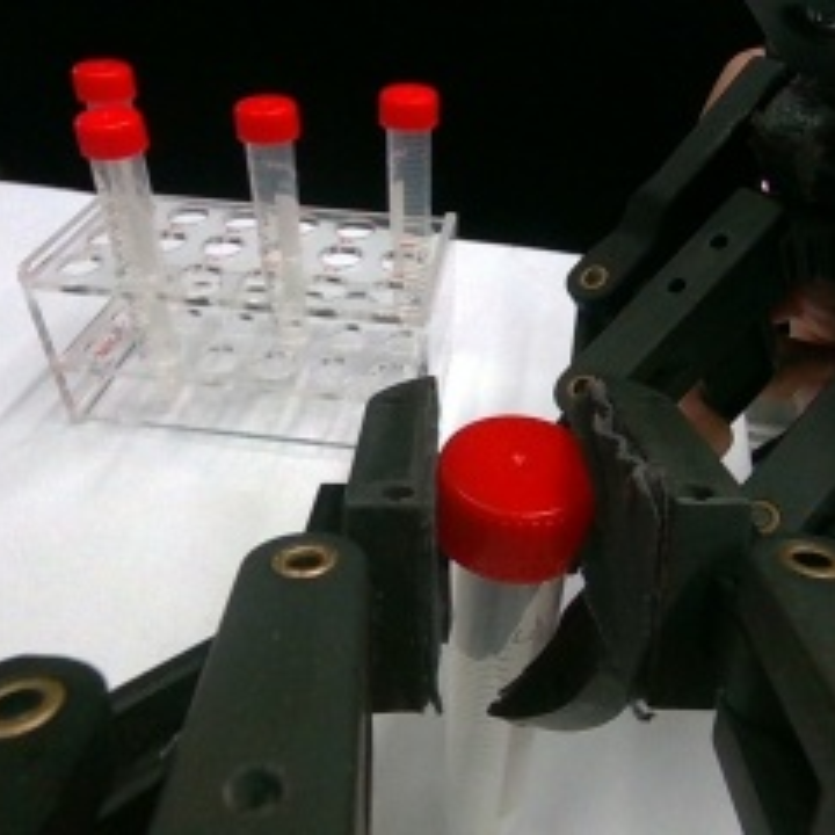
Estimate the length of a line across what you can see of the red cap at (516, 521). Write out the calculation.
Real size: about 1.9 cm
Opposite edges: (516, 419), (516, 582)
Size in pixels = 582 - 419 = 163 px
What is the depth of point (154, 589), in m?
0.26
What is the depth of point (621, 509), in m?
0.08
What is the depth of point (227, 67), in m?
0.90
